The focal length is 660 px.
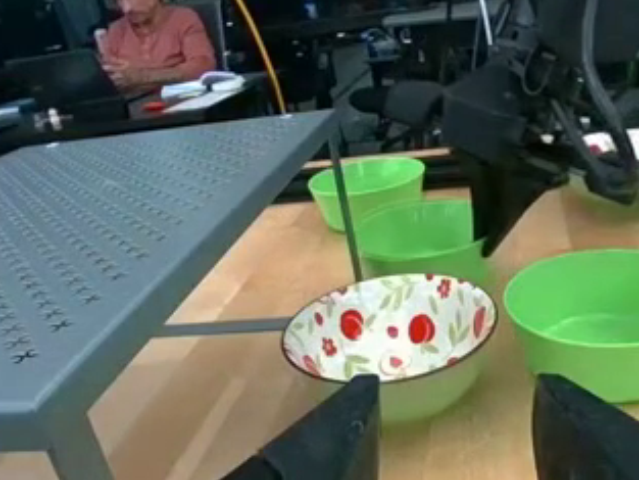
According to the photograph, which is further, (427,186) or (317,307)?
(427,186)

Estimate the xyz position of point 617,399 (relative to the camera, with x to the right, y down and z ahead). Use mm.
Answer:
(161, 86, 335)

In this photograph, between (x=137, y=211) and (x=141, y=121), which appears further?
(x=141, y=121)

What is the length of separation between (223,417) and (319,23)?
8.679 ft

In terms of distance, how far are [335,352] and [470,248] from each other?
0.462 feet

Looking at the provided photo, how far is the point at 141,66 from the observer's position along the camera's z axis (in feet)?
7.043

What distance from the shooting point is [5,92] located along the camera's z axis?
2272mm

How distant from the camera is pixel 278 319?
1.721 feet

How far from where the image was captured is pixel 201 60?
7.144 feet

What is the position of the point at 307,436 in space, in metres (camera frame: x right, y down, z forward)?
(-0.001, 0.023, 0.078)

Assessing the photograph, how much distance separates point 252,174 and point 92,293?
12.4cm

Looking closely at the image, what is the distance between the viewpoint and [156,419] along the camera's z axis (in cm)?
42.9

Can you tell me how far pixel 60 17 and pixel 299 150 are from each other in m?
2.915

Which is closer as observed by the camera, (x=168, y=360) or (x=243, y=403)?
(x=243, y=403)

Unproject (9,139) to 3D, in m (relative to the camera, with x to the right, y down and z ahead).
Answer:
(-0.814, -0.260, 1.880)

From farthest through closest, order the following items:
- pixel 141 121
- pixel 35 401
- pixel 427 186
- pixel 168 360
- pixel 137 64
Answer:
pixel 137 64 > pixel 141 121 > pixel 427 186 > pixel 168 360 > pixel 35 401

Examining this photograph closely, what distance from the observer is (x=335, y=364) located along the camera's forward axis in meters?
0.403

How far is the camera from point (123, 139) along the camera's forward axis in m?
0.470

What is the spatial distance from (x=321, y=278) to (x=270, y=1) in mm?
2534

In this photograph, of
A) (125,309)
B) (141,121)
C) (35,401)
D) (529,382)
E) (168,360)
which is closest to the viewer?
(35,401)

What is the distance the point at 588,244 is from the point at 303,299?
246 mm

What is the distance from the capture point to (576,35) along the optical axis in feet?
1.125

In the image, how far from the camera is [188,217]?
27.7 cm
